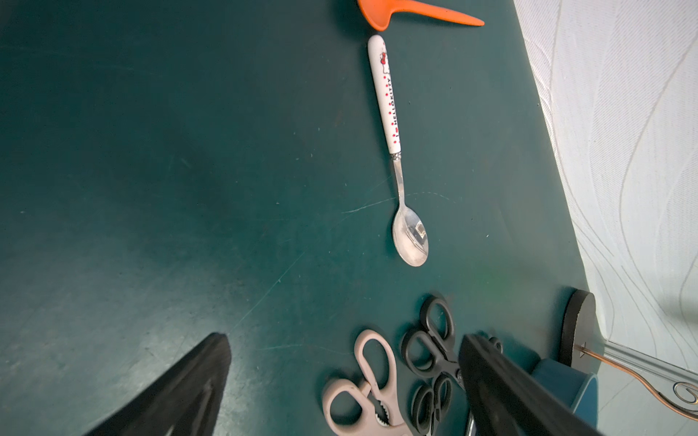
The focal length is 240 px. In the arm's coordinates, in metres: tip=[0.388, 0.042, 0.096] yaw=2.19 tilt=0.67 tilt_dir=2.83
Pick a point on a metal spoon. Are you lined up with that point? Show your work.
Metal spoon: at (396, 151)
Spot straight below the gripper: (278, 280)
Offset right in the image ≈ 0.097 m
Offset up in the image ≈ 0.087 m
Image right, in the arm's axes = (cos(yaw), sin(yaw)) = (cos(2.19), sin(2.19)) = (-0.580, 0.814)
Image up, in the arm's axes = (-sin(yaw), cos(yaw)) = (-0.814, -0.580)
Move = offset right · image right + offset up · image up = 0.097 · (-0.580, 0.814) + 0.087 · (-0.814, -0.580) = (-0.127, 0.028) m
New position = tip + move = (0.388, 0.042) + (-0.127, 0.028) = (0.261, 0.070) m
Length of the move = √((-0.127)² + 0.028²) = 0.130 m
Lined up (within 0.02 m)? 0.130 ≥ 0.02, so no
